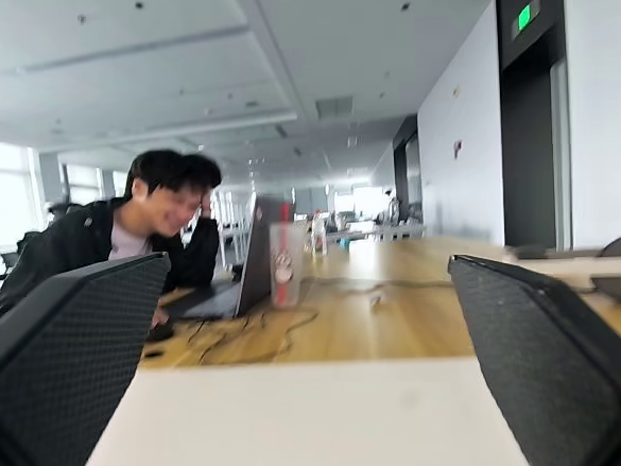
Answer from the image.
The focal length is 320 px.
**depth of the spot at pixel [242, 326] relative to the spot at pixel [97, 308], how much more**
approximately 525 millimeters

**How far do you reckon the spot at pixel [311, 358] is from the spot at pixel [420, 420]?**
approximately 179 millimeters

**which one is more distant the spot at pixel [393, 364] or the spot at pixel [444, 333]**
the spot at pixel [444, 333]

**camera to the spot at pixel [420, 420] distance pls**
approximately 275 millimeters

